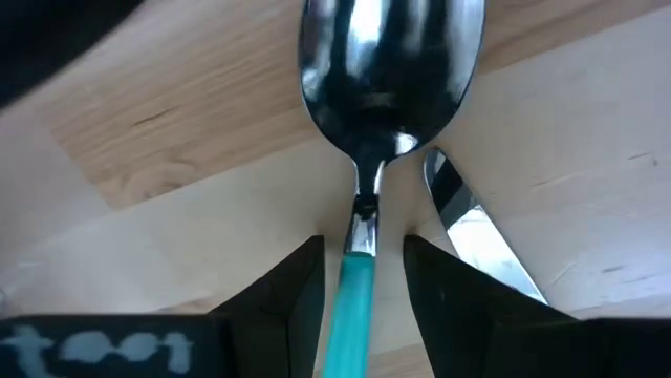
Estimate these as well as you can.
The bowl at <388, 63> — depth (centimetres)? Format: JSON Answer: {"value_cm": 7.8}
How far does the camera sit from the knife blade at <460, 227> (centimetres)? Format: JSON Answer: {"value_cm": 10.3}
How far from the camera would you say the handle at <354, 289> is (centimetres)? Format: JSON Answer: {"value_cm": 10.3}
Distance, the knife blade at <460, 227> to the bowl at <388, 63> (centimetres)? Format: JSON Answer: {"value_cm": 5.4}
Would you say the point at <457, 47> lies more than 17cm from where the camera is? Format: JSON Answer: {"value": false}
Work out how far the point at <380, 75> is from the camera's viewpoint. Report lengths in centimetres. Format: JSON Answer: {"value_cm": 8.0}
